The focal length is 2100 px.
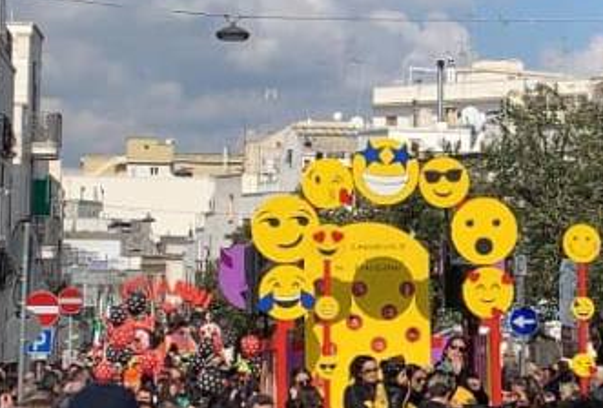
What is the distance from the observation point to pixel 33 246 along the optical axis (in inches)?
2465

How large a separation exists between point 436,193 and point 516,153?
19.6m

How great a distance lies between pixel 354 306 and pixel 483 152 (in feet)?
69.0

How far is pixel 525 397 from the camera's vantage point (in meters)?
18.2

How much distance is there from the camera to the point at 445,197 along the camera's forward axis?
2693 cm

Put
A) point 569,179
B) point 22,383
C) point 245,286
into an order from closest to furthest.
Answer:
point 22,383 < point 245,286 < point 569,179

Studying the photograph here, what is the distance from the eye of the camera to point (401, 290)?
2855cm

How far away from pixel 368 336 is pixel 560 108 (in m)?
19.6

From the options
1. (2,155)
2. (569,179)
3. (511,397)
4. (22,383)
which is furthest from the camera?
(2,155)

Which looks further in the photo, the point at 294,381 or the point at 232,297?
the point at 232,297

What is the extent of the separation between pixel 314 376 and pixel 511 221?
314 cm

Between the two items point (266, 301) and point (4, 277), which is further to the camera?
point (4, 277)

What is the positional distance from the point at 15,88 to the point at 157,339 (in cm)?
2668

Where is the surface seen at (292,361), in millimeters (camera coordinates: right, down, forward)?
(-128, 2225, 29706)

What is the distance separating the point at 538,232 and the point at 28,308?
19469 mm

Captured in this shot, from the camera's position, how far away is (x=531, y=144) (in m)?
46.1

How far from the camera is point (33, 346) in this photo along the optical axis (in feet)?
115

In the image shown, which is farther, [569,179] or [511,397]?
[569,179]

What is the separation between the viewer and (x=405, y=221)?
2363 inches

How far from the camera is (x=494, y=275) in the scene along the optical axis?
25.2 m

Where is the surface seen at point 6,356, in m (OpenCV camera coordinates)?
(-7.98, 4.11, 57.07)

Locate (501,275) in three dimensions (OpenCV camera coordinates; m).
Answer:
(2.42, 0.87, 25.34)

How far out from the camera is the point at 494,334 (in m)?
25.2
